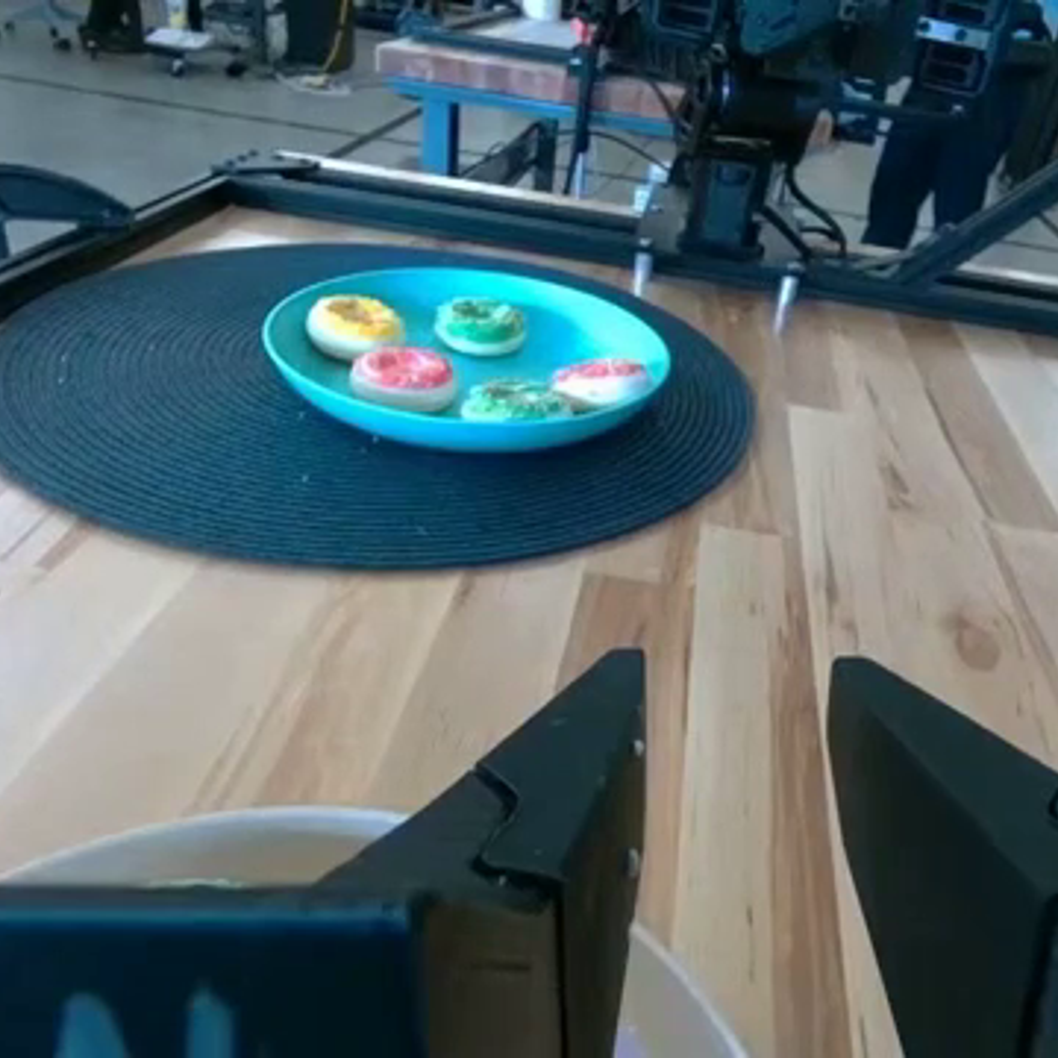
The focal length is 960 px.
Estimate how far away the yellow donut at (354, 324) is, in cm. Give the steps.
Actual size ≈ 4.8 cm
Edges: (307, 332), (400, 322)
Apparent size = √((400 − 307)² + (332 − 322)²) = 94 px
Depth = focal length × actual size ÷ apparent size = 960 × 4.8 ÷ 94 = 49.0 cm
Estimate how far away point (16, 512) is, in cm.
35.5
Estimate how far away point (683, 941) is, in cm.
24.3
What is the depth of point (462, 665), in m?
0.319
